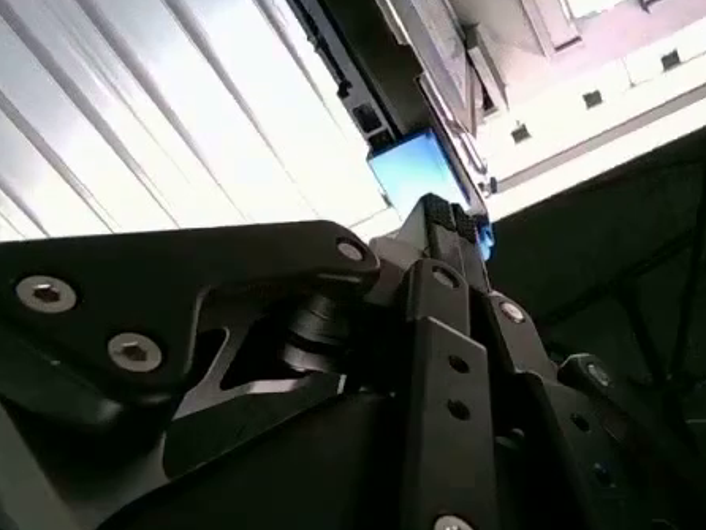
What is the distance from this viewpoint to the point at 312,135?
34.2cm

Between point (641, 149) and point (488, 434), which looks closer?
point (488, 434)

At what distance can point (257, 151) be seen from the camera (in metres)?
0.351

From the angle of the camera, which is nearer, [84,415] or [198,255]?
[84,415]

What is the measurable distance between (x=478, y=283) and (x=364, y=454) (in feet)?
0.209

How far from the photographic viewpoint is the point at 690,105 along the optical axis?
306mm

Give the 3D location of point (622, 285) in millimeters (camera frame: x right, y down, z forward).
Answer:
(565, 43, 1272)

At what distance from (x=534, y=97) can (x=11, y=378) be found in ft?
0.943

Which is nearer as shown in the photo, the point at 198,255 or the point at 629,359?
the point at 198,255

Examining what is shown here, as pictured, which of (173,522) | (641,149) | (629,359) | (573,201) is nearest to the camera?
(173,522)

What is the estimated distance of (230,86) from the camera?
1.093ft

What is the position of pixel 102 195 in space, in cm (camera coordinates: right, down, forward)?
(-14.7, -4.1, 37.8)

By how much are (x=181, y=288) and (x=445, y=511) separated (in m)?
0.046

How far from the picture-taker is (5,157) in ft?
1.223

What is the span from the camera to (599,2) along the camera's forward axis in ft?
0.884

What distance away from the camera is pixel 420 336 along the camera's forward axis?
9.6 cm

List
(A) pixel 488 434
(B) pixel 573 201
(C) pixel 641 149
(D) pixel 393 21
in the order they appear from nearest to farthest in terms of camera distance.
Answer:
(A) pixel 488 434 → (D) pixel 393 21 → (C) pixel 641 149 → (B) pixel 573 201

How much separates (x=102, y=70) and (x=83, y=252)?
289 millimetres

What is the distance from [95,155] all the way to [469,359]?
1.058 ft

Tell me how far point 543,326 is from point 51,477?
1357 millimetres

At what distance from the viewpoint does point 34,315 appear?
0.072m

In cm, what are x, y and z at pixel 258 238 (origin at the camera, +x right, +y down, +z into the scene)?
(-1.5, -0.4, 10.6)

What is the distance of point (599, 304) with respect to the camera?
1300 millimetres
